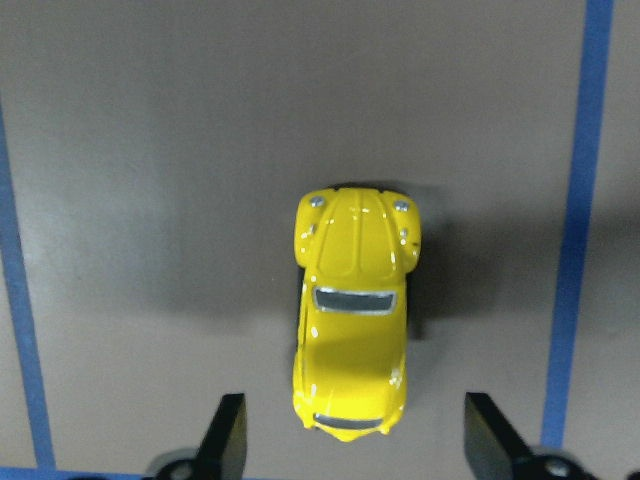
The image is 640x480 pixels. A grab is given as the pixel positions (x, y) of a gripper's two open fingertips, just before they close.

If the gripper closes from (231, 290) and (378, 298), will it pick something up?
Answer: No

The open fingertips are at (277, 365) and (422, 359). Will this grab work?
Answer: Yes

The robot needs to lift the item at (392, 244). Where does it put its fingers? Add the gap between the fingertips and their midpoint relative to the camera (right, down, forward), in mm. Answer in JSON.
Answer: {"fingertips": [[277, 304], [428, 306]], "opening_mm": 62, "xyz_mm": [12, 27, 192]}

